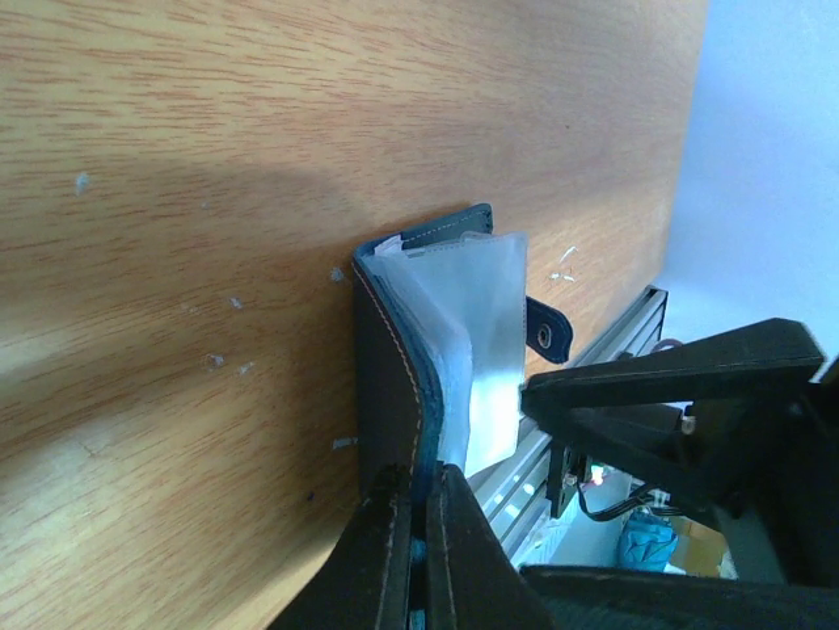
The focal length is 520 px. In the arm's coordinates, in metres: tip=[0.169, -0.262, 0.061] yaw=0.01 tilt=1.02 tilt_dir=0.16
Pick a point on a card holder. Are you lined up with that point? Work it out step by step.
Card holder: at (397, 379)
Going straight down, the gripper lands at: (231, 413)
Offset right in the image ≈ 0.020 m
Offset up in the image ≈ 0.010 m
Image right, in the arm's axes = (cos(yaw), sin(yaw)) = (cos(0.01), sin(0.01)) = (1.000, 0.010)
Image up, in the arm's axes = (-sin(yaw), cos(yaw)) = (-0.010, 1.000)
Move = offset right × image right + offset up × image up = 0.020 × (1.000, 0.010) + 0.010 × (-0.010, 1.000) = (0.020, 0.010) m
Goal = tip + move = (0.169, -0.262) + (0.020, 0.010) = (0.189, -0.252) m
Length of the move = √(0.020² + 0.010²) = 0.022 m
Lined up (within 0.02 m)? 0.022 ≥ 0.02, so no
